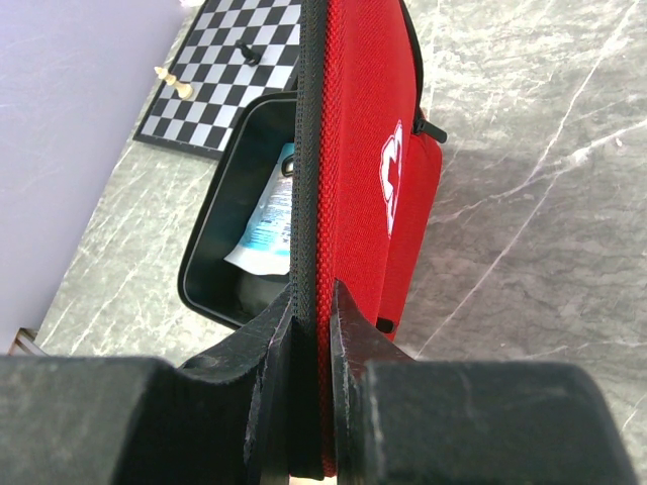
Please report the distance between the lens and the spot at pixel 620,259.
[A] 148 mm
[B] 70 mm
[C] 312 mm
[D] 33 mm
C
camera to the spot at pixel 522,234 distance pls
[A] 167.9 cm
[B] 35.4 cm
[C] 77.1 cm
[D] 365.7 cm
B
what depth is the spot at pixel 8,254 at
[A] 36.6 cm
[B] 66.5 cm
B
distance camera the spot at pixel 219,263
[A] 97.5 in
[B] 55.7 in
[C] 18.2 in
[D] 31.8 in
C
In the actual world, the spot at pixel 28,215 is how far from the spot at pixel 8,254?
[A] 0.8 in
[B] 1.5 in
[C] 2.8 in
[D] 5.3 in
C
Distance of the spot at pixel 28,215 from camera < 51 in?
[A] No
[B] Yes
B
